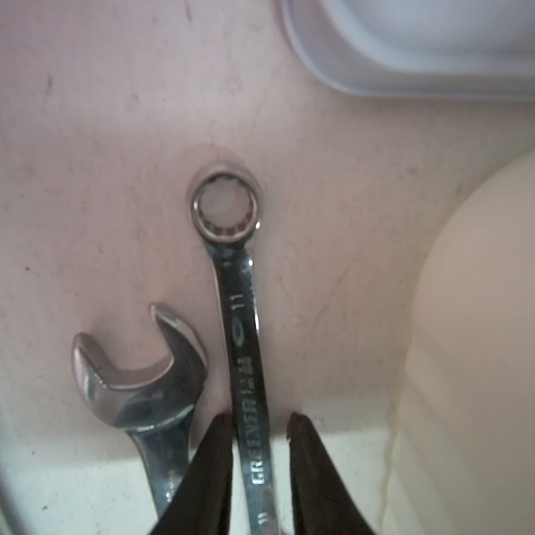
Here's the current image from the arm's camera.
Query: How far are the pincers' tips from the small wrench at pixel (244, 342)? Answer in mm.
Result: around 32 millimetres
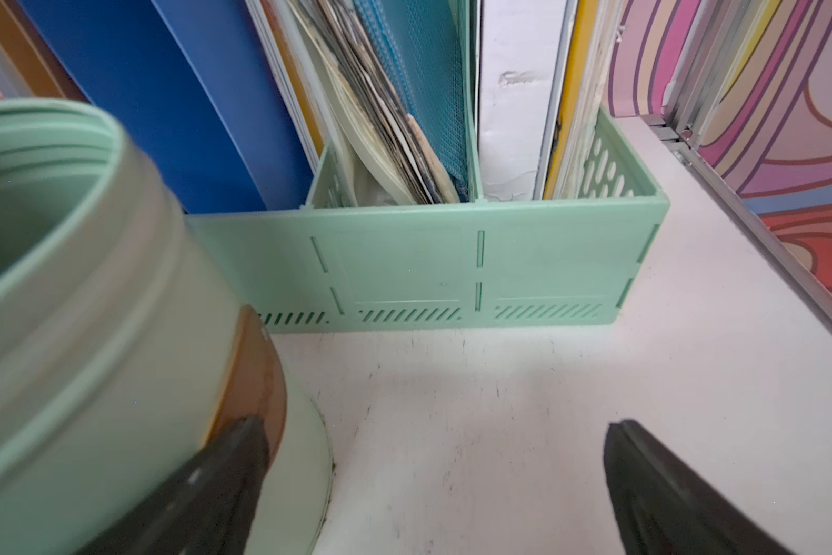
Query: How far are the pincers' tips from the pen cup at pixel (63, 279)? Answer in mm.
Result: around 87 millimetres
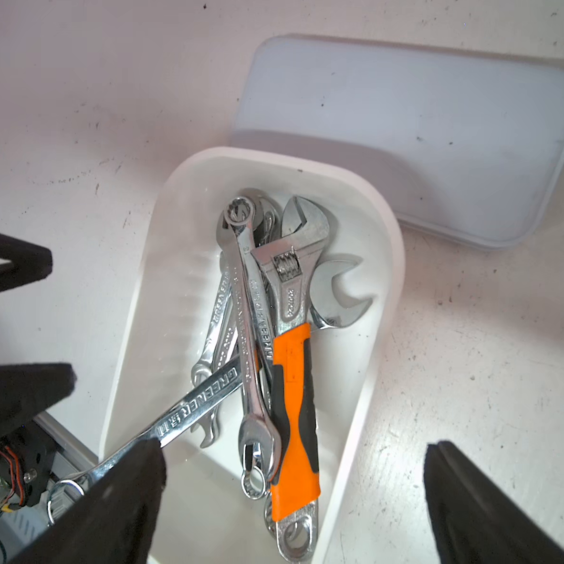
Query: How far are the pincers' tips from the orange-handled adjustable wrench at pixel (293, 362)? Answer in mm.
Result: around 107 millimetres
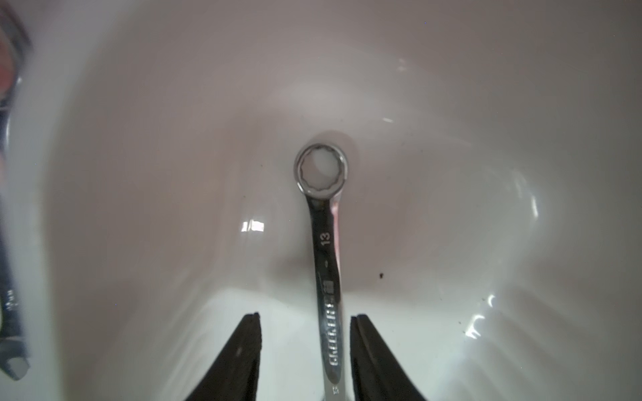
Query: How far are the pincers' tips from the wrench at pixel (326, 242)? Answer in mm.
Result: around 35 millimetres
